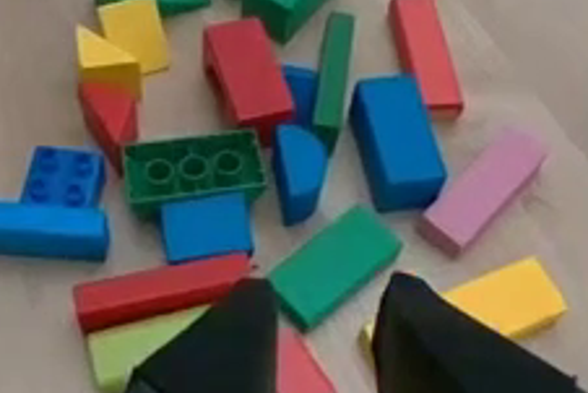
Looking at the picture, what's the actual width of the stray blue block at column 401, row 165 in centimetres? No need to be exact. 4 cm
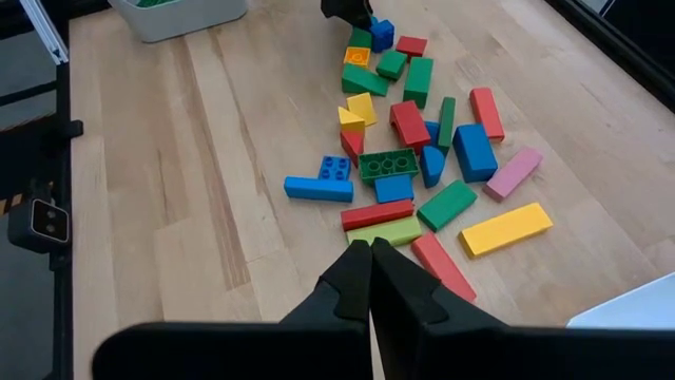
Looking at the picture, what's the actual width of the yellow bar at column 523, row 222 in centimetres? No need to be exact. 3 cm
